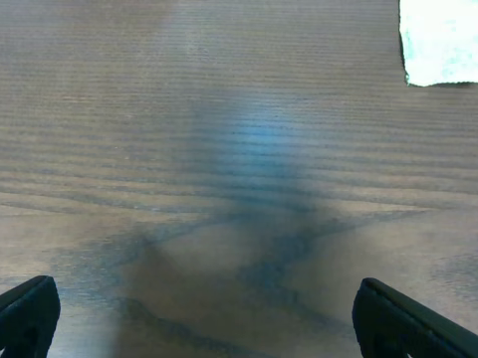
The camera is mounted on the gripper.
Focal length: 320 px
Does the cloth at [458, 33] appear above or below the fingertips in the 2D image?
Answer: In the 2D image, the cloth at [458, 33] is above the fingertips.
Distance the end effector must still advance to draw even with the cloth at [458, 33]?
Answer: About 7.8 in.
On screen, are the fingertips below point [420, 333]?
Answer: No.
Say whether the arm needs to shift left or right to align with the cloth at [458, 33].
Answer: From what I can see, right.
